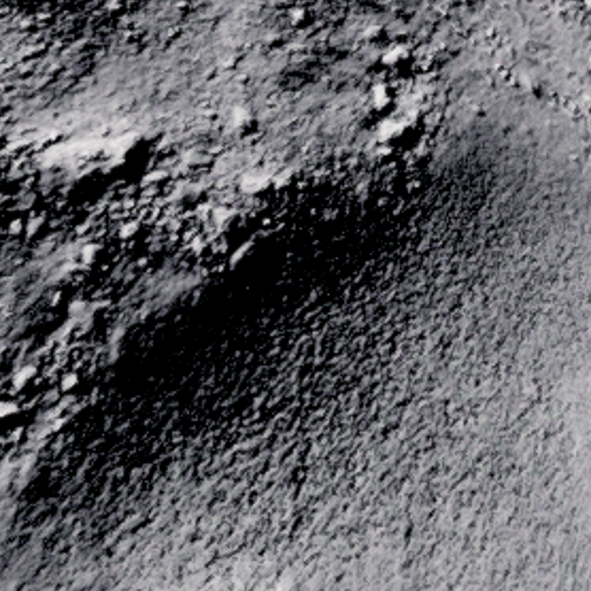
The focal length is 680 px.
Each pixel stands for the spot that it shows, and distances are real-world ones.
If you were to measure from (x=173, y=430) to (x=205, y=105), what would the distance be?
62cm

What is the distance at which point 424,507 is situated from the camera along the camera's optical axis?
48.5 inches

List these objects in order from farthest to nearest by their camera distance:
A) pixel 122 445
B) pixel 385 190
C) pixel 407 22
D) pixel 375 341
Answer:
pixel 407 22
pixel 385 190
pixel 375 341
pixel 122 445

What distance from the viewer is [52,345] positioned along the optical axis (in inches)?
45.8

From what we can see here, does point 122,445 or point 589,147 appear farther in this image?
point 589,147

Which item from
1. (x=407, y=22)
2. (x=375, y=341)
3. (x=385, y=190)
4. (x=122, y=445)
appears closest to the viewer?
(x=122, y=445)

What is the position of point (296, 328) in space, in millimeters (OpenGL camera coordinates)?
(10, -51, -1273)

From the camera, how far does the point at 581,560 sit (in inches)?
50.7

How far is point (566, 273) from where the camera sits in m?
1.50

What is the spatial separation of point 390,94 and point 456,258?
413 mm

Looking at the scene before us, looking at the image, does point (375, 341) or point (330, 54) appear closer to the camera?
point (375, 341)

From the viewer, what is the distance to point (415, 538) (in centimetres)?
121

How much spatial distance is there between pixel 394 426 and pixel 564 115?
0.97m

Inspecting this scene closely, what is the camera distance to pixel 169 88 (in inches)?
53.5

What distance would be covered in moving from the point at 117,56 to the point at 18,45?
17cm

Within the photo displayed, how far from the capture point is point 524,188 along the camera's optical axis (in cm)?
154

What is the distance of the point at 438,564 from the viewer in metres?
1.21

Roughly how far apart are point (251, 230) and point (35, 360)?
0.41 metres

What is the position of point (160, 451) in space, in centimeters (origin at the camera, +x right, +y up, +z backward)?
(-20, -23, -116)

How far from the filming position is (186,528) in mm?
1132

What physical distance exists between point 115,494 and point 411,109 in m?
0.96

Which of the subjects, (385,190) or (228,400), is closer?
(228,400)

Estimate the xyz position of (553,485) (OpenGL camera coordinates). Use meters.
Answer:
(0.50, -0.36, -1.32)
